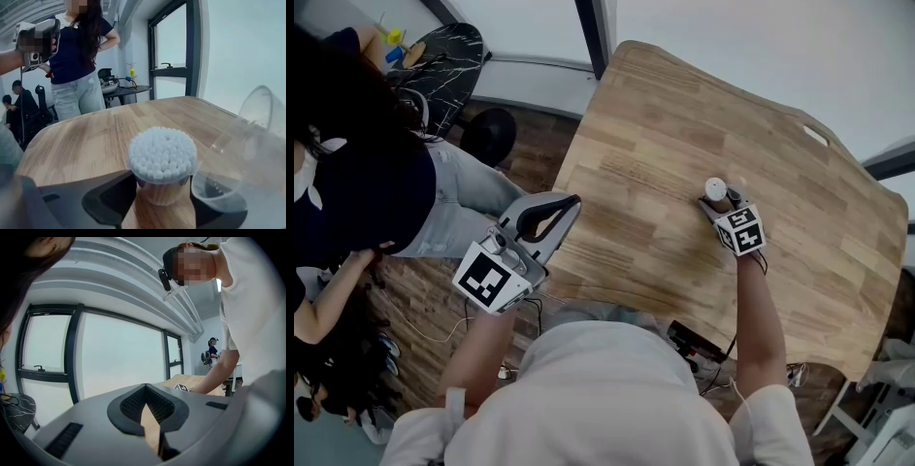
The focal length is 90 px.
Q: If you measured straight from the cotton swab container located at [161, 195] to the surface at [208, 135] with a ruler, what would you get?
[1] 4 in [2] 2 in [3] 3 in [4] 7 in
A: 4
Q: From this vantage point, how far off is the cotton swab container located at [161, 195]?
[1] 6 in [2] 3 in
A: 2
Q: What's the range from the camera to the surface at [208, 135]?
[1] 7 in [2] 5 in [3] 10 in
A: 1
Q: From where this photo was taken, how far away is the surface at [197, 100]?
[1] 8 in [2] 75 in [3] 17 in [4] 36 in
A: 3
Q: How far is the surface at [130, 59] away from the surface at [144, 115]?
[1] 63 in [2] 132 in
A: 1
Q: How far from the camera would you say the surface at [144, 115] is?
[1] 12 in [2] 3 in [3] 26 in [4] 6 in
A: 1
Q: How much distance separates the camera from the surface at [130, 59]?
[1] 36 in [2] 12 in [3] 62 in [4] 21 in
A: 3
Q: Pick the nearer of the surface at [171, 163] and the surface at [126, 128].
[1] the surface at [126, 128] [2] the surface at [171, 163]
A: 2
